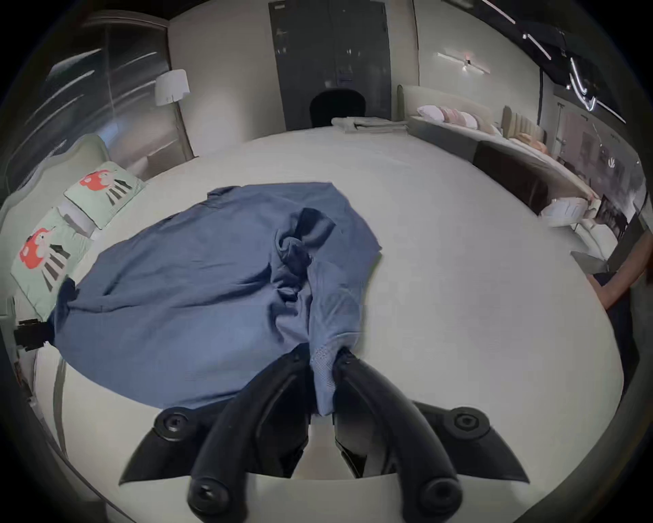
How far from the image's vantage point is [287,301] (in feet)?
0.494

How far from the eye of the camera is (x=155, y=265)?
21.5 cm

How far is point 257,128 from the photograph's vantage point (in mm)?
2012

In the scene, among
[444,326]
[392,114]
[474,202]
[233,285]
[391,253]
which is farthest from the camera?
[392,114]

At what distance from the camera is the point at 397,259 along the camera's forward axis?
7.70 inches

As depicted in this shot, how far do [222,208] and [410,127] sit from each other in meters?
2.666

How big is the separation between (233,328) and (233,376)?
0.129ft

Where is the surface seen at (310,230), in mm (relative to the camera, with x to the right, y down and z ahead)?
(-16, -32, 188)

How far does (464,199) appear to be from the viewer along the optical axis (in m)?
0.280

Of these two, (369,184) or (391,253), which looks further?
(369,184)

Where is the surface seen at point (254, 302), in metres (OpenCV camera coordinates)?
(-0.061, 0.034, 0.154)

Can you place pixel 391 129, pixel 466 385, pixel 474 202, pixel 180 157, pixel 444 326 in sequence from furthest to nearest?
pixel 180 157, pixel 391 129, pixel 474 202, pixel 444 326, pixel 466 385

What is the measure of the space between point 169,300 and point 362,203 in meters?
0.289

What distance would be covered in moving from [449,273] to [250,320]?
196 mm

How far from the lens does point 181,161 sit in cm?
172.8

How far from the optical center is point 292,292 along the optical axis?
152 millimetres

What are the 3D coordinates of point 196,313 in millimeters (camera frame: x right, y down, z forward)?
(-131, 51, 162)

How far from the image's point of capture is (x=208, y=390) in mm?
110

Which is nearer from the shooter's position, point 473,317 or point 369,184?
point 473,317

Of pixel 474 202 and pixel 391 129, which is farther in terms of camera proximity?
pixel 391 129

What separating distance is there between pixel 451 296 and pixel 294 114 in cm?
270.6

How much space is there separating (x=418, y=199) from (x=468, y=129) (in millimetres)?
2209

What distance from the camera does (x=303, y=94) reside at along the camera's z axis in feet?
5.939
